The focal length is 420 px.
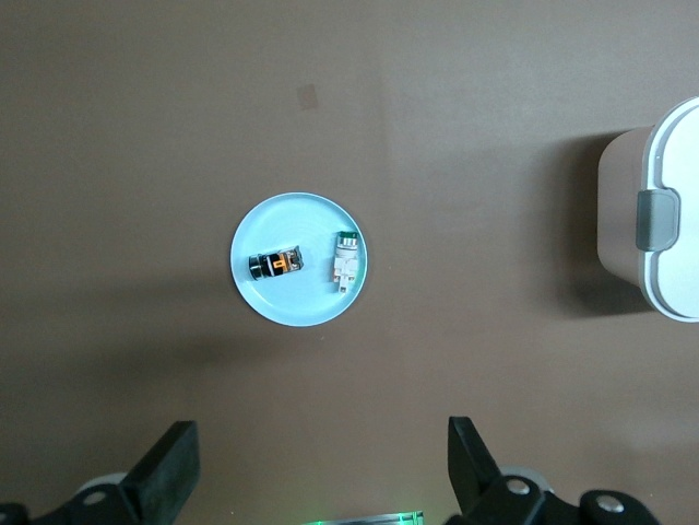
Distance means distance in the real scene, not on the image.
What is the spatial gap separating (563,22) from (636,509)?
0.612 m

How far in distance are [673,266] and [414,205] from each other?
301 millimetres

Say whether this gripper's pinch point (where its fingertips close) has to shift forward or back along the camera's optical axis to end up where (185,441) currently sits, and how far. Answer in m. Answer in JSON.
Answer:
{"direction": "back", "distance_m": 0.027}

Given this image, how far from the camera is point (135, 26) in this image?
0.529m

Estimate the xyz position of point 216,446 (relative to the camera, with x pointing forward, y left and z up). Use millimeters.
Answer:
(647, 209, -276)

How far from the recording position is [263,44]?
21.11 inches

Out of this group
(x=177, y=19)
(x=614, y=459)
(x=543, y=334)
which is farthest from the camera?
(x=614, y=459)

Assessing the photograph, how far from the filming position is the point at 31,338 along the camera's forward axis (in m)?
0.607

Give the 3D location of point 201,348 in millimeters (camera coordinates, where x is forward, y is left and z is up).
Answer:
(615, 221, -118)

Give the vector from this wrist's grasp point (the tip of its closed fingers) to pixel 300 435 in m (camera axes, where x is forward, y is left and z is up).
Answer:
(0.482, 0.069, -0.196)

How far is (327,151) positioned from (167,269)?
0.276 meters

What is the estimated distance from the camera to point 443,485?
668mm

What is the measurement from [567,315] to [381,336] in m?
0.273

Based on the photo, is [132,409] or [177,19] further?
[132,409]

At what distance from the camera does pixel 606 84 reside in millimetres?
553

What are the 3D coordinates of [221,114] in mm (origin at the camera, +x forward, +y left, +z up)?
(552, 173, 200)

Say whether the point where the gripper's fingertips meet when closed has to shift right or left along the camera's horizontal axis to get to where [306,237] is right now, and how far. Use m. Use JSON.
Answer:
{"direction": "left", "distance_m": 0.054}

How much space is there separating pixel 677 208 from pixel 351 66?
1.331 ft

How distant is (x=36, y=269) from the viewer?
0.588m

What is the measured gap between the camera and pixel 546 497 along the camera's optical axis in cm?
10.1

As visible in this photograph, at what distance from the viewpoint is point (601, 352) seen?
2.060 ft

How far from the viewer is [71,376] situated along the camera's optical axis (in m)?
0.620

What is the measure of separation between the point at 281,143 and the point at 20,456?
2.032 ft

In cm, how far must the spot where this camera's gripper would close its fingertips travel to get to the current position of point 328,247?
43.2

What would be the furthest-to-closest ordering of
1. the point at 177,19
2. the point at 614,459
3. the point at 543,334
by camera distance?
the point at 614,459 → the point at 543,334 → the point at 177,19

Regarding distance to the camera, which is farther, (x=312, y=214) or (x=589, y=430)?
(x=589, y=430)
